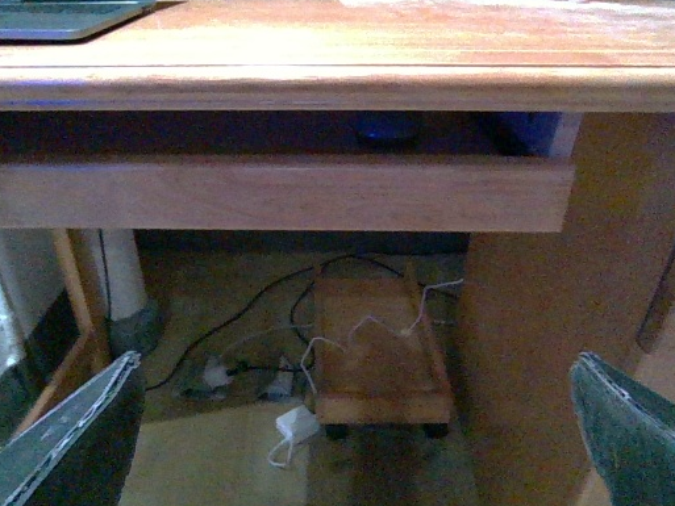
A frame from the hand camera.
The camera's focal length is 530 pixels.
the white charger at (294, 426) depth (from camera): 96 centimetres
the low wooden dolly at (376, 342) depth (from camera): 103 centimetres
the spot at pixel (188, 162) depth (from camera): 33 centimetres
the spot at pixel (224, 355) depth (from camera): 110 centimetres
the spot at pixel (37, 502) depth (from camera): 7 centimetres
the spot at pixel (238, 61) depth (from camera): 33 centimetres
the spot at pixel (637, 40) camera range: 41 centimetres
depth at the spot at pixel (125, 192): 34 centimetres
